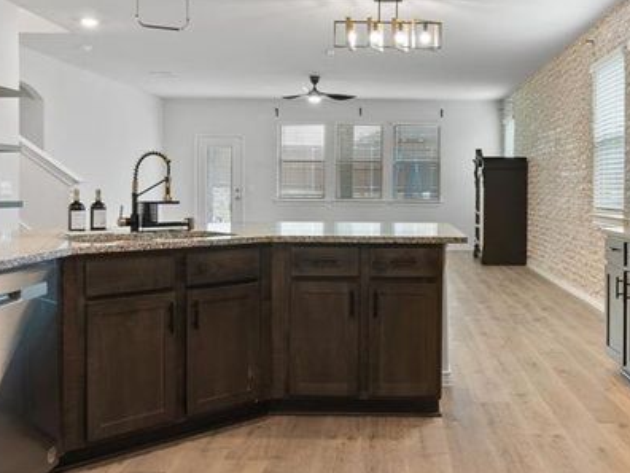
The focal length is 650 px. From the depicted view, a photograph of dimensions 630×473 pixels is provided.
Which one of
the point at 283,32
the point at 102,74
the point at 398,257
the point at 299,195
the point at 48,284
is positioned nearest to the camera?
the point at 48,284

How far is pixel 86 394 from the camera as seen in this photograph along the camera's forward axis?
2.92 meters

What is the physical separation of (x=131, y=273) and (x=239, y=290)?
1.84 feet

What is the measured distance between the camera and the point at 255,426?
11.1 ft

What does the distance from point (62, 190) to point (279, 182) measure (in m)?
4.99

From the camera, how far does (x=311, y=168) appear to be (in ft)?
38.5

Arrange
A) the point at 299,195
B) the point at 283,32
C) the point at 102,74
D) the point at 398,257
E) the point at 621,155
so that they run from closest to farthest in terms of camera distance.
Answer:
the point at 398,257 → the point at 621,155 → the point at 283,32 → the point at 102,74 → the point at 299,195

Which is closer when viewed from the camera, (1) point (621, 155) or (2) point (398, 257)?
(2) point (398, 257)

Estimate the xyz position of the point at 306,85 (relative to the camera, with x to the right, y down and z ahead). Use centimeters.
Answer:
(-11, -236, 997)

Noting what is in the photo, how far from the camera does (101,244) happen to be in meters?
2.89

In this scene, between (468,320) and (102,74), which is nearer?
(468,320)

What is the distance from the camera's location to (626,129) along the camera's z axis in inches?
209

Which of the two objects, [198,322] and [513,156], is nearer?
[198,322]

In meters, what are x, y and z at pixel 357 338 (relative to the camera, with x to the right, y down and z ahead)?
(0.23, 0.52, 3.41)

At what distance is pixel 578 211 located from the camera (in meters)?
6.80

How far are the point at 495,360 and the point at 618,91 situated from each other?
2757 mm

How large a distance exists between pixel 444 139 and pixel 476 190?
4.67 ft

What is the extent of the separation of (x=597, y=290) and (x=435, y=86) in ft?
15.4

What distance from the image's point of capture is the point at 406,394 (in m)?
3.39

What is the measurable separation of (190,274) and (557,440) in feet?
6.26

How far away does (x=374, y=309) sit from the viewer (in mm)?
3380

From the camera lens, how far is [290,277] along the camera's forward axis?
3413 millimetres

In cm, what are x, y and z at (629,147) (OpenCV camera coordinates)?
(270, -77, 527)
